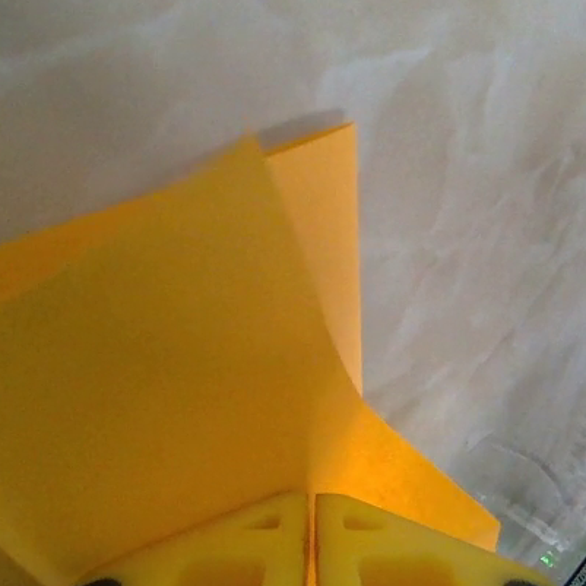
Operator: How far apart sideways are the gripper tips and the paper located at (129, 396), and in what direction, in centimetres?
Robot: left 2.0 centimetres
